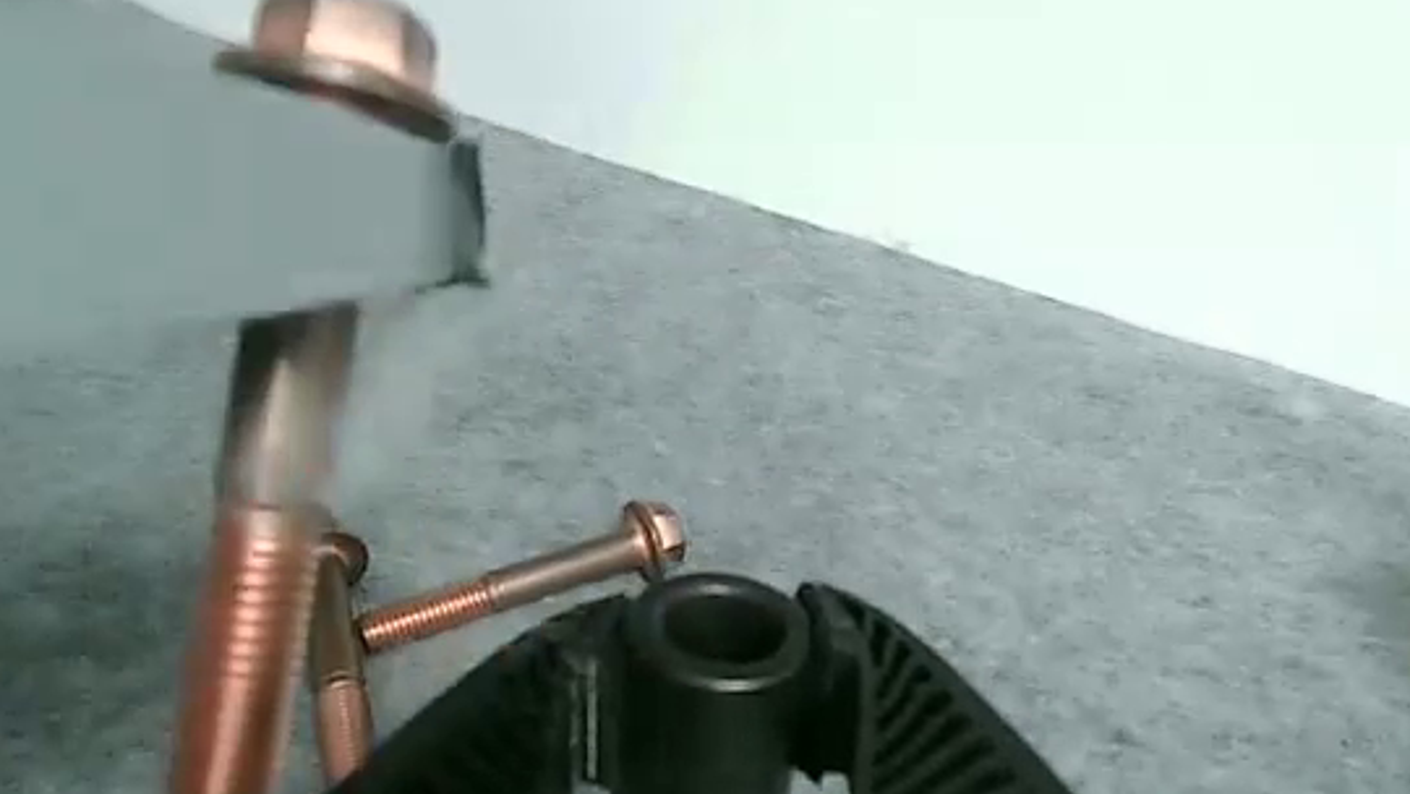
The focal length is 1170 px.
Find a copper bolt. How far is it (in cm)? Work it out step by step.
Location: (648, 539)
Opposite edges: (372, 652), (681, 524)
Size in the image = sqrt((681 - 372)^2 + (652 - 524)^2) = 334 px
Physical size ≈ 7.3 cm
Depth = focal length * physical size / size in the image = 1170 * 7.3 / 334 = 25.6 cm
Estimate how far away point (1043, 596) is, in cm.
29.6
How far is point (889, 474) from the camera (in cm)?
33.5
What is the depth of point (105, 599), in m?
0.257
